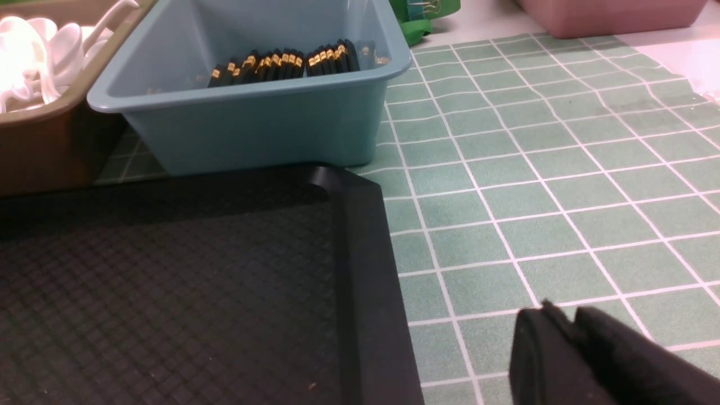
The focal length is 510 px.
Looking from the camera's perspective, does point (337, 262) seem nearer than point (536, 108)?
Yes

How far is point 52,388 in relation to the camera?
0.27 metres

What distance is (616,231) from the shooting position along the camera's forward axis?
318mm

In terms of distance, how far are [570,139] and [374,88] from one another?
0.17 m

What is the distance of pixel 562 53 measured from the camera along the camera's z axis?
1.709 feet

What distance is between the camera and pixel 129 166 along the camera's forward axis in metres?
0.44

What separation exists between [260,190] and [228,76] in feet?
0.73

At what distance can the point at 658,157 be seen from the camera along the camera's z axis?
371mm

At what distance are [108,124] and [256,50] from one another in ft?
0.71

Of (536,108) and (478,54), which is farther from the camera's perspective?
(478,54)

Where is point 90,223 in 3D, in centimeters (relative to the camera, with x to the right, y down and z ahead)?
(-20.8, 0.9, 38.0)

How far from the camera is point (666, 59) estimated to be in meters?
0.49

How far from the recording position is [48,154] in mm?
383

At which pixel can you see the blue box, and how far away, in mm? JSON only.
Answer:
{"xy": [253, 129], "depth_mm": 373}

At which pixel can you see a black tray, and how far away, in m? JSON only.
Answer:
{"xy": [169, 281], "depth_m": 0.324}

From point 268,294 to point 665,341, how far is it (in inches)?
8.45

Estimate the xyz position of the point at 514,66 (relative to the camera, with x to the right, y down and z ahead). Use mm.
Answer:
(143, -145, 510)

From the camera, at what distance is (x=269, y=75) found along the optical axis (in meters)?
0.54

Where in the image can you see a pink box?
[607, 14]
